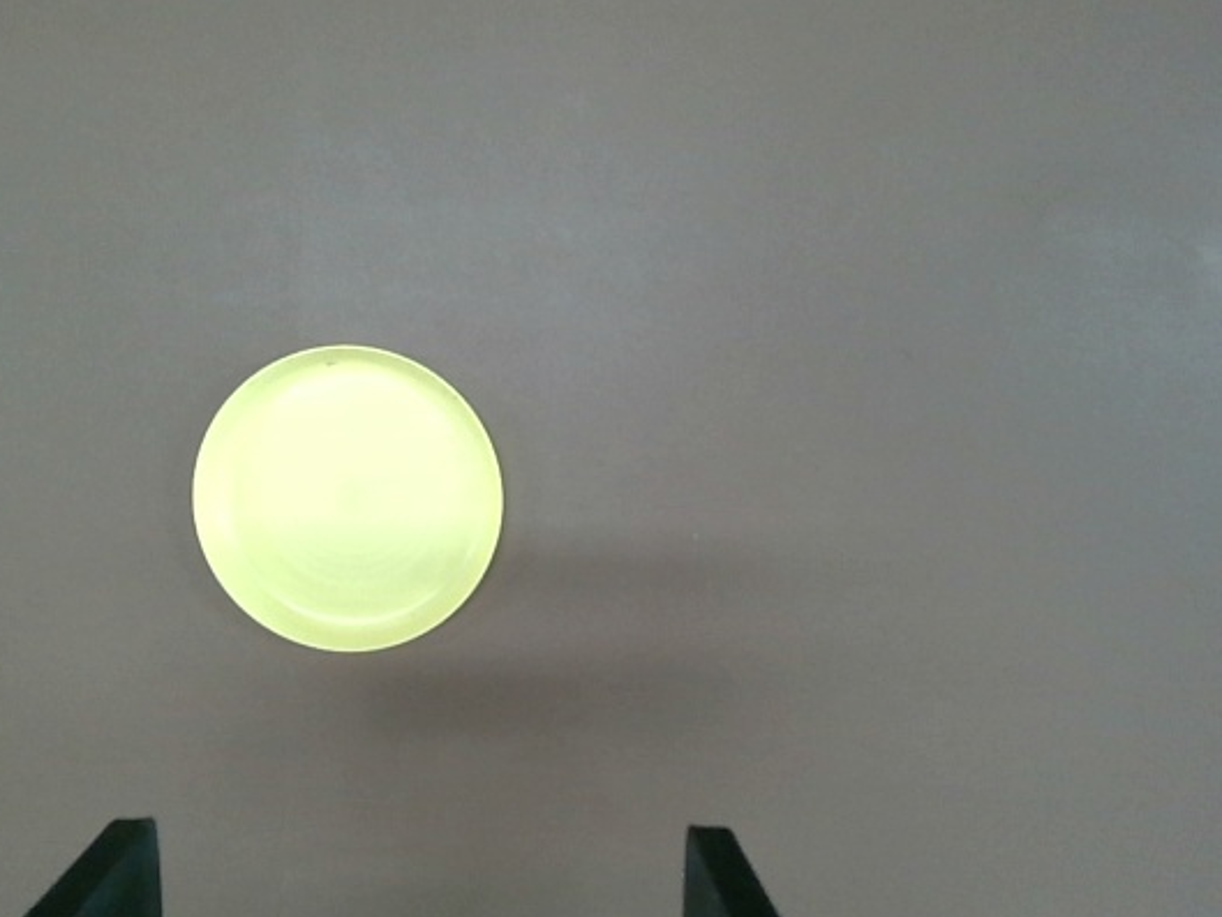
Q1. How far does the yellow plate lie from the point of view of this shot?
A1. 554 mm

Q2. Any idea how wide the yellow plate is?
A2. 189 mm

